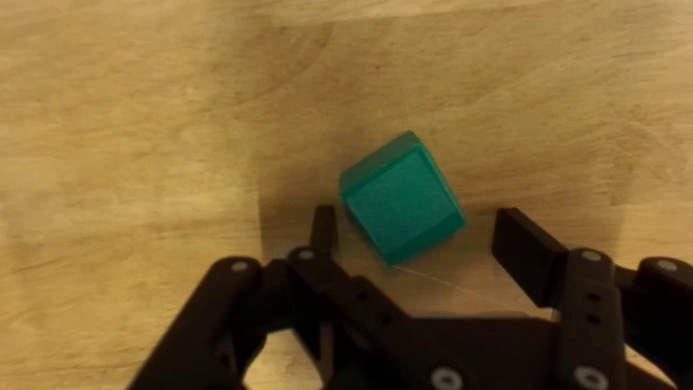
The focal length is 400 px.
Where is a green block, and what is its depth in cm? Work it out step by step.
Location: (403, 200)
Opposite edges: (370, 154), (430, 246)
Size in pixels = √((430 − 370)² + (246 − 154)²) = 110 px
True size ≈ 4.1 cm
Depth = focal length × true size / size in pixels = 400 × 4.1 / 110 = 14.9 cm
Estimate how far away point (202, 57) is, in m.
0.147
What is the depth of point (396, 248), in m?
0.145
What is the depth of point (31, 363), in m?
0.183
